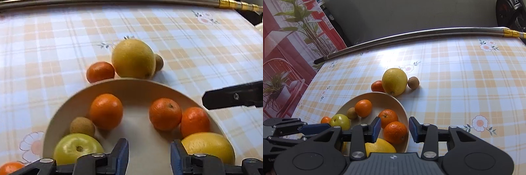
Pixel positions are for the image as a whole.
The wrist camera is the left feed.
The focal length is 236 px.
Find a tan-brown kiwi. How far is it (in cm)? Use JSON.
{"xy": [83, 126], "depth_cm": 22.0}
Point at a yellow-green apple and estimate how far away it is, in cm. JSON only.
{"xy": [78, 148], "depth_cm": 18.4}
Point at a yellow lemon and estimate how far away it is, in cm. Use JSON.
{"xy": [211, 148], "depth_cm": 20.5}
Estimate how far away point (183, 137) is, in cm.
26.7
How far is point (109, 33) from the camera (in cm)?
38.2
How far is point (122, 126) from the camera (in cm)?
25.9
